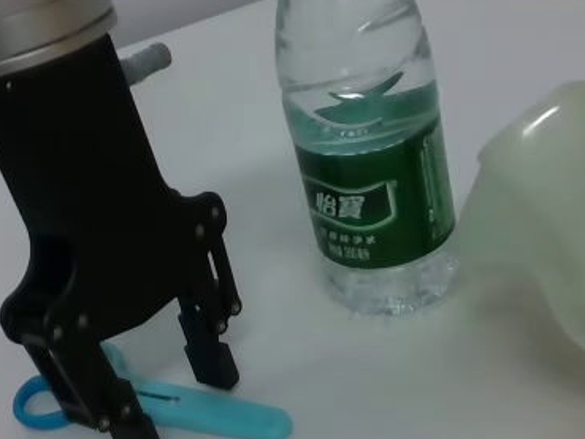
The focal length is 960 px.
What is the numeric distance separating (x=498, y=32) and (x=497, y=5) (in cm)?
4.7

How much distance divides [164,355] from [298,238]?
9.5 centimetres

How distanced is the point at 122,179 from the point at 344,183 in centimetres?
10.2

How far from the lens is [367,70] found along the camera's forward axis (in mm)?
345

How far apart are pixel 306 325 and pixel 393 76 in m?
0.118

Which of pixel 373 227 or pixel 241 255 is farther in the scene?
pixel 241 255

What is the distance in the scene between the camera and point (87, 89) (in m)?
0.275

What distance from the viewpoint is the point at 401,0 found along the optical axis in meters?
0.347

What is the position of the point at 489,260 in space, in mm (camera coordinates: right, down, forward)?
(68, 14, 334)

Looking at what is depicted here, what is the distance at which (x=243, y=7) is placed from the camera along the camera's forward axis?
770 mm

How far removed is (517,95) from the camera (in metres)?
0.544

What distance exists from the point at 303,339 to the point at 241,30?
37.9 cm

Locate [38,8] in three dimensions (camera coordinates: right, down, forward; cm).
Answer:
(-6.7, -5.6, 25.8)

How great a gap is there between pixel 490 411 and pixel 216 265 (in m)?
0.112

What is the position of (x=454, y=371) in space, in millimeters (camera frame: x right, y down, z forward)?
(62, 58, 365)

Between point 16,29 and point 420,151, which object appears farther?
point 420,151

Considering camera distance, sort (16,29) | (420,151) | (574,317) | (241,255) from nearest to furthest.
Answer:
(16,29), (574,317), (420,151), (241,255)

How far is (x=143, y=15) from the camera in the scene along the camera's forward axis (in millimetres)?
768

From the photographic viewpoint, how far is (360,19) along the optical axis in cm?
34.1

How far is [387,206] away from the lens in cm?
36.8

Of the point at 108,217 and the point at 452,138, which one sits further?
the point at 452,138

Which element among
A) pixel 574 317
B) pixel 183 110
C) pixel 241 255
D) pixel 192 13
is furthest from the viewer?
pixel 192 13

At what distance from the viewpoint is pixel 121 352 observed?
0.420 meters
